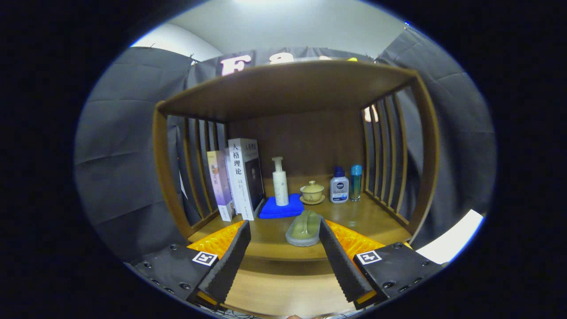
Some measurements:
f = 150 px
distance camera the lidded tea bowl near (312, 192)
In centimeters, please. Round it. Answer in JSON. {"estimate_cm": 45}
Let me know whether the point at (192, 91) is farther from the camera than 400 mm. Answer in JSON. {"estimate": false}
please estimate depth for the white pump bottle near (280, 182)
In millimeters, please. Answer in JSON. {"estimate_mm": 453}
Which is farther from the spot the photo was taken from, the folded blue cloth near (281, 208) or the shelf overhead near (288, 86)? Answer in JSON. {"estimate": "folded blue cloth"}
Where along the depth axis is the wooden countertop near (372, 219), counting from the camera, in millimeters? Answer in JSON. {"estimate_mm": 309}
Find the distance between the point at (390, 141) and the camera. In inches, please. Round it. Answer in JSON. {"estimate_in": 12}
